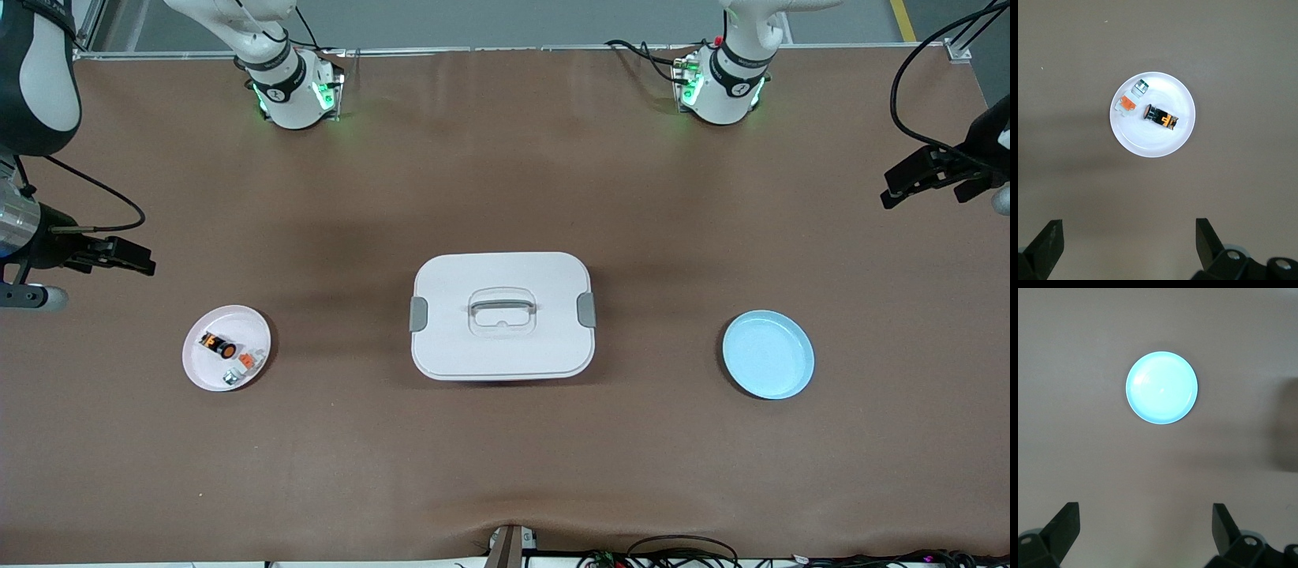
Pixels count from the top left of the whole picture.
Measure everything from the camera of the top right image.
Query: How far does the hand need to go straight ahead to be even with the orange switch seen at (1160, 116)? Give it in cm. No need to be exact.
Result: ~32 cm
Query: How far does the orange switch seen at (1160, 116) sit to either side of the jaws? Give it in cm. No need to be exact.
Result: right by 5 cm
Query: From the wrist camera view, is the small white plate seen at (1154, 143) on the gripper's left side?
Result: no
Query: Estimate how much forward motion is left before the fingertips draw even with the small white plate seen at (1154, 143). Give it in cm. No need to be exact.
Result: ~35 cm
